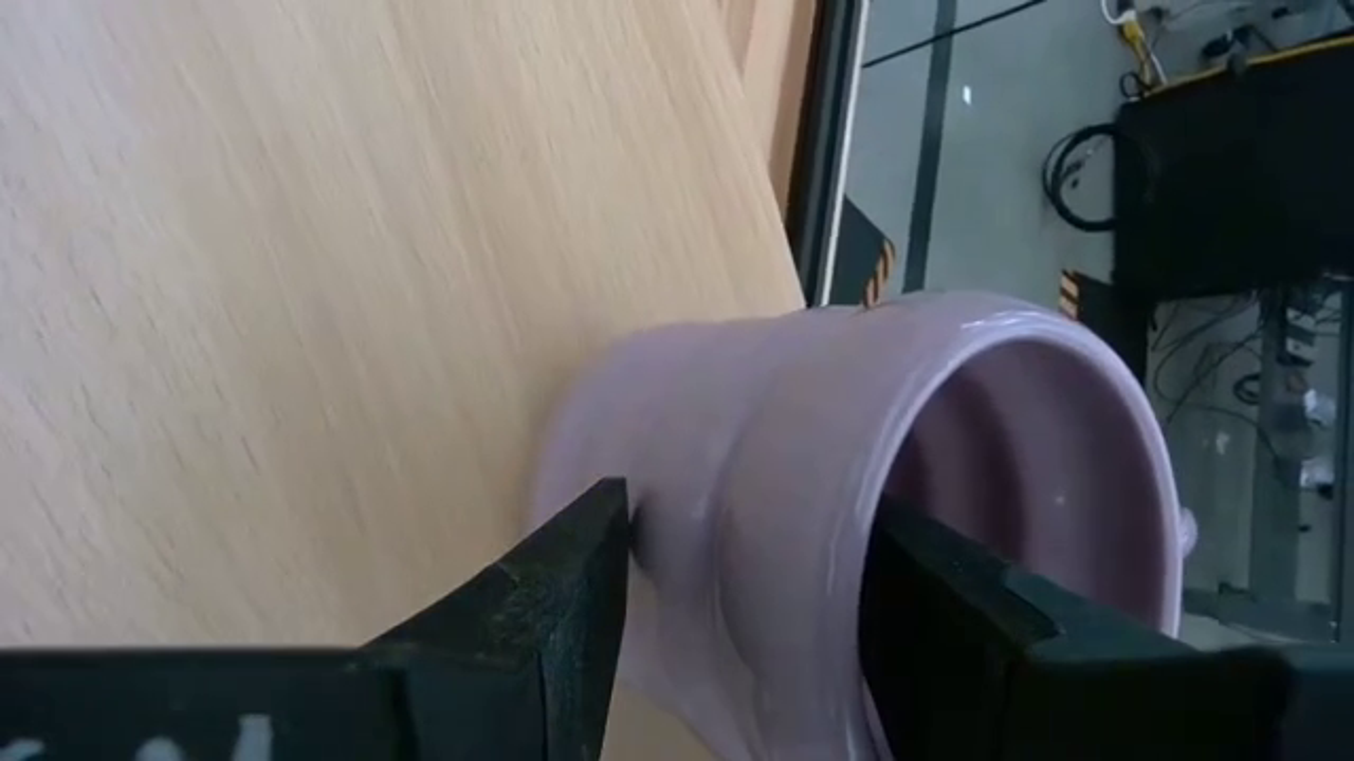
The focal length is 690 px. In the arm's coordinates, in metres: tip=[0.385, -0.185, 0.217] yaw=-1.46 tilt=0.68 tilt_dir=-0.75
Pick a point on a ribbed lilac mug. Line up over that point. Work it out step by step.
Ribbed lilac mug: at (847, 487)
Spot straight below the gripper: (548, 473)
Offset right in the picture ≈ -0.004 m
Offset up in the picture ≈ 0.004 m
Picture right, in the arm's axes = (cos(yaw), sin(yaw)) = (cos(-1.46), sin(-1.46)) = (0.111, -0.994)
Picture up, in the arm's axes = (-sin(yaw), cos(yaw)) = (0.994, 0.111)
Move = offset right × picture right + offset up × picture up = -0.004 × (0.111, -0.994) + 0.004 × (0.994, 0.111) = (0.004, 0.004) m
Goal = tip + move = (0.385, -0.185) + (0.004, 0.004) = (0.389, -0.181) m
Length of the move = √(0.004² + 0.004²) = 0.006 m
Lined up already (within 0.02 m)? 0.006 < 0.02, so yes
